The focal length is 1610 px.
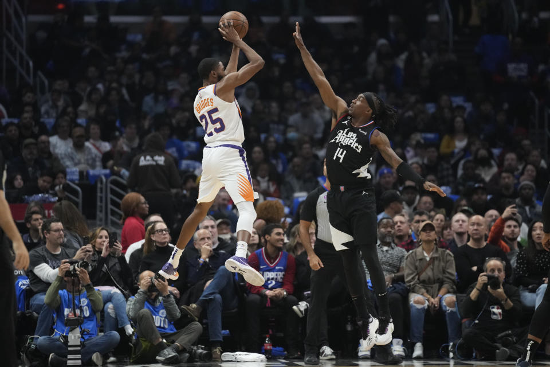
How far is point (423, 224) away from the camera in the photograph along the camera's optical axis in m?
20.5

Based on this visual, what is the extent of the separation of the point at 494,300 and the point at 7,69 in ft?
67.2

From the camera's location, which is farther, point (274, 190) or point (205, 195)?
point (274, 190)

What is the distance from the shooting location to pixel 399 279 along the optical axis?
816 inches

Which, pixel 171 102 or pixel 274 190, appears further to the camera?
pixel 171 102

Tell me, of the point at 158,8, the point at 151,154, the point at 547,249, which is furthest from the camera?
the point at 158,8

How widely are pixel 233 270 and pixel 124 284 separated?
14.8ft

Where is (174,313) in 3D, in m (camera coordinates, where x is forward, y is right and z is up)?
(18.83, -1.17, -1.52)

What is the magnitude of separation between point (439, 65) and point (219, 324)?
68.3 ft

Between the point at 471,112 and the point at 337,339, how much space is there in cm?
1636

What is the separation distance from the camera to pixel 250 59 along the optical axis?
15742 mm

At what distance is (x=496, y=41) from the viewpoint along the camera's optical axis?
41125mm

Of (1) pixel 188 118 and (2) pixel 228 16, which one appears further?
(1) pixel 188 118

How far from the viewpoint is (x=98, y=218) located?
86.4ft

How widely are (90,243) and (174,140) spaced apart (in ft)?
38.7

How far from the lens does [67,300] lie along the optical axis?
18.3m

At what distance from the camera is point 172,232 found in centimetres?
2386

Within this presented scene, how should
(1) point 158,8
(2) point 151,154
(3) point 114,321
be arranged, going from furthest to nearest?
(1) point 158,8
(2) point 151,154
(3) point 114,321

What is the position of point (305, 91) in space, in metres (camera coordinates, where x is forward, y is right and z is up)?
(38.62, 0.73, 2.20)

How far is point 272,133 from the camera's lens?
1372 inches

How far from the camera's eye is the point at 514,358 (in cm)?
1912

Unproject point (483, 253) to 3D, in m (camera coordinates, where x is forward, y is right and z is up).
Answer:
(20.95, 2.70, -0.91)

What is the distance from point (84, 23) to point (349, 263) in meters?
26.4
